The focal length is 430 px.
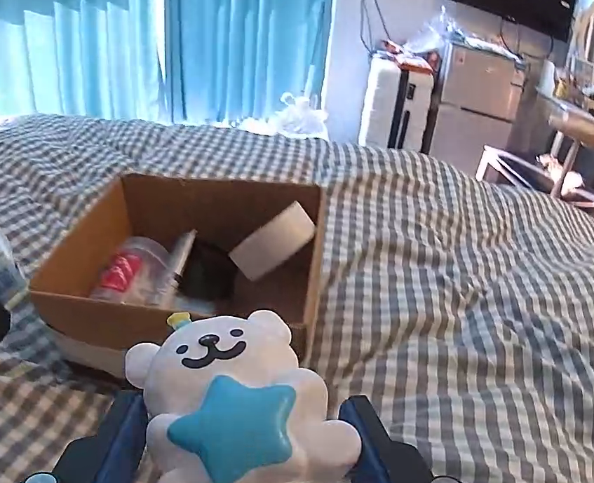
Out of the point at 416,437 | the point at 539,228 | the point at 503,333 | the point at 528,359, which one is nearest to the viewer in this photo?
the point at 416,437

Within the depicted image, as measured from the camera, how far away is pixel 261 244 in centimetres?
35.3

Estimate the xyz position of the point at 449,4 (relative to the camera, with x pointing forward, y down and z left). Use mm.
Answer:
(1901, -1232, -815)

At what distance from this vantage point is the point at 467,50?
1.74 metres

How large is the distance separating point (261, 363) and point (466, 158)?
2.13m

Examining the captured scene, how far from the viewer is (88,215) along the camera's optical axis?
37.3 cm

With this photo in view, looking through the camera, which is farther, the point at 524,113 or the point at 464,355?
the point at 524,113

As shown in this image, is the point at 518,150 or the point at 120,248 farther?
the point at 518,150

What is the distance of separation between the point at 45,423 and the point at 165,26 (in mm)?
2358

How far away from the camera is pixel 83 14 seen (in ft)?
4.49

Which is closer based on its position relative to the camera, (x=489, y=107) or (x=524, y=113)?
(x=489, y=107)

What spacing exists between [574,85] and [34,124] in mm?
2376

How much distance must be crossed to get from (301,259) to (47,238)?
0.996 ft

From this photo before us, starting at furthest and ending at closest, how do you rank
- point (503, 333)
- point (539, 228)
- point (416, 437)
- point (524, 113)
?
point (524, 113), point (539, 228), point (503, 333), point (416, 437)

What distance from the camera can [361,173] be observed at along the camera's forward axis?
25.03 inches

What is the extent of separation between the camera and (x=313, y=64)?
2296 millimetres

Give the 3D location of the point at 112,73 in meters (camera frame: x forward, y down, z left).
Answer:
(1.698, -0.767, 0.788)

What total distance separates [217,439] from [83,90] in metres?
1.77

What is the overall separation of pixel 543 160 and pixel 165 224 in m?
1.71

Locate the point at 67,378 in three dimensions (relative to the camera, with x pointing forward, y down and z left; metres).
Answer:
(0.339, 0.122, 0.207)

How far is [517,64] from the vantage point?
5.720 feet

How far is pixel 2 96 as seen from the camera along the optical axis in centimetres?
107.2

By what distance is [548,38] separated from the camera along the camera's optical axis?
190.4 cm
